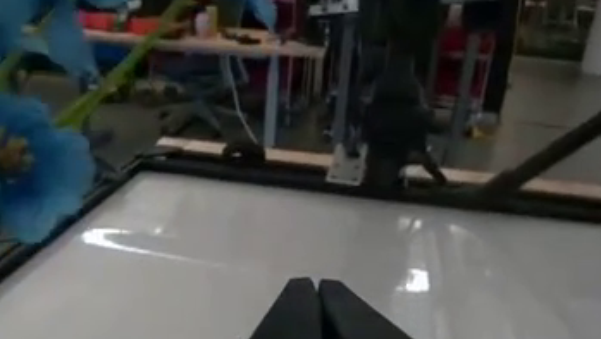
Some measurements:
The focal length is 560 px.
**Tell me if the spot at pixel (x=303, y=195) is farther away than the spot at pixel (x=128, y=117).**
No

**Tell me if the spot at pixel (x=353, y=169) is farther away than the spot at pixel (x=529, y=308).**
Yes

**Tell me if the spot at pixel (x=24, y=271) is farther away than the spot at pixel (x=176, y=104).**
No

